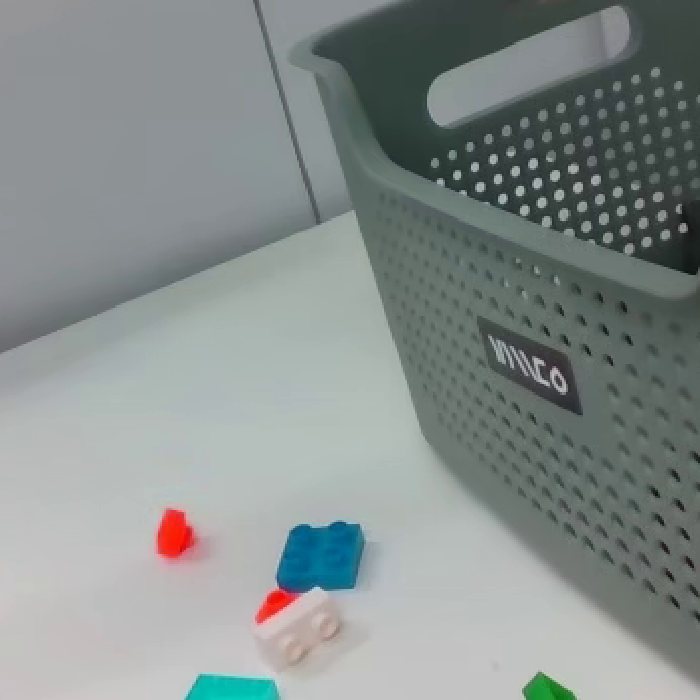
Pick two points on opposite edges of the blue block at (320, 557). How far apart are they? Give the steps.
Actual span: about 3.3 cm
Edges: (282, 557), (361, 557)
Apparent span = 361 - 282 = 79 px
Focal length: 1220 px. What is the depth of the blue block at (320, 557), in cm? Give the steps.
Distance = focal length * actual span / apparent span = 1220 * 3.3 / 79 = 51.0 cm
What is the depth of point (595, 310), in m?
0.349
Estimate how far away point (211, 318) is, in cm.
78.0
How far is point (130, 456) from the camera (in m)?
0.644
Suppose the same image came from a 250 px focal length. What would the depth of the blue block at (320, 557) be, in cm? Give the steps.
Distance = focal length * actual span / apparent span = 250 * 3.3 / 79 = 10.4 cm
